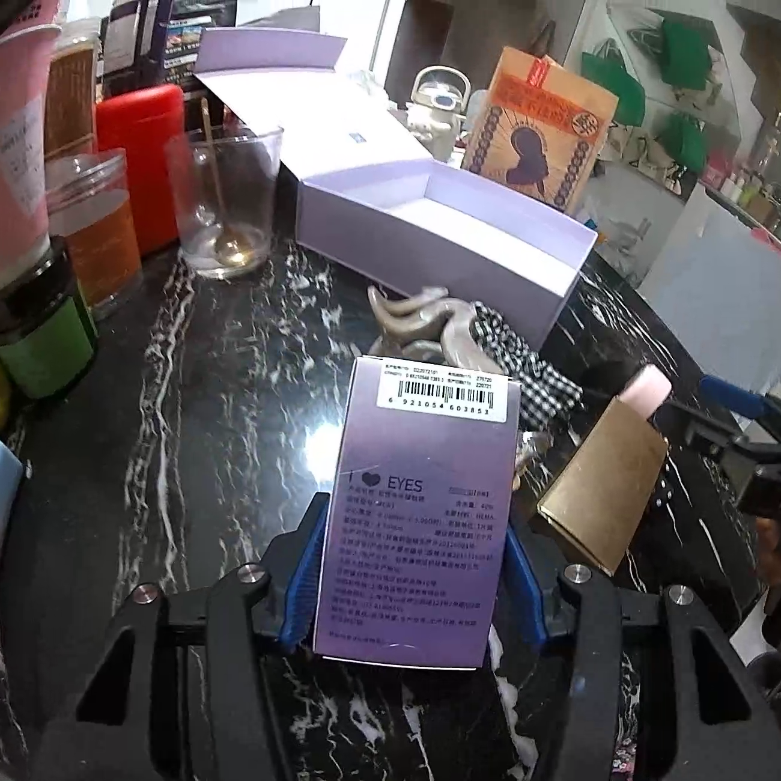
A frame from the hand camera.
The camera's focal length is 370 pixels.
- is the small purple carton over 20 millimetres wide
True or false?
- true
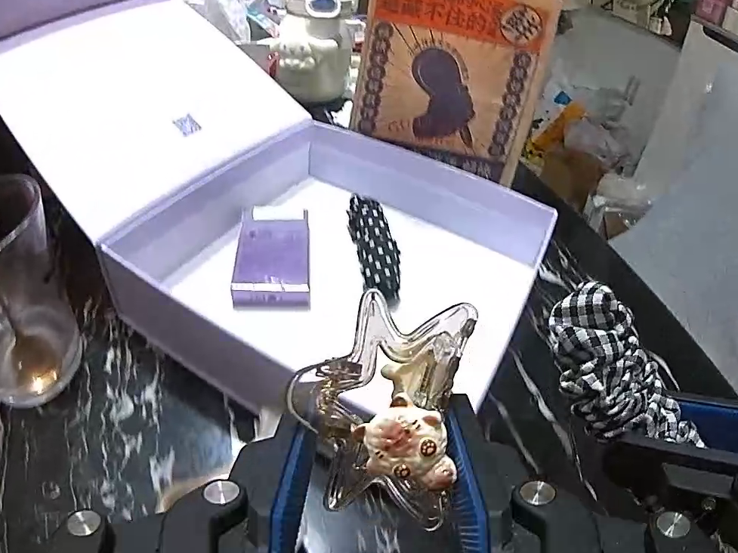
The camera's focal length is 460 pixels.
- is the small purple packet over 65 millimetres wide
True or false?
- false
